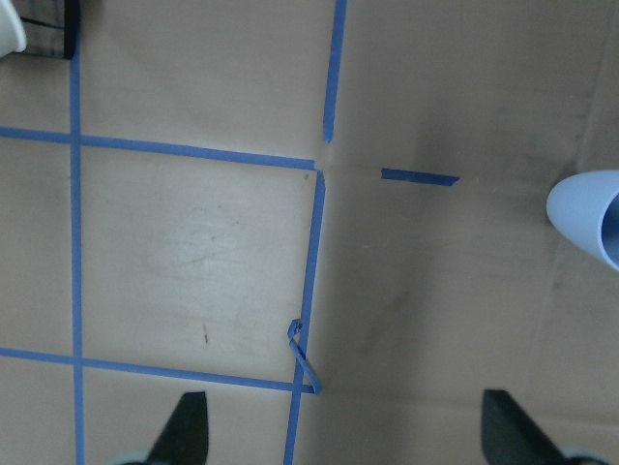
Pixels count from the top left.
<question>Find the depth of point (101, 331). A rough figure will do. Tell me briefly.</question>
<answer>I'd estimate 48 centimeters.</answer>
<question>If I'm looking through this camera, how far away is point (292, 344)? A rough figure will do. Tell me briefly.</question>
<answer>Maybe 47 centimeters.</answer>
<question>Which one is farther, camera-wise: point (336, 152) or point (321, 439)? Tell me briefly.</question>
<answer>Point (321, 439) is further away.</answer>
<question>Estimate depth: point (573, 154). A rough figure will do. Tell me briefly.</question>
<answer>Roughly 42 centimeters from the viewpoint.</answer>
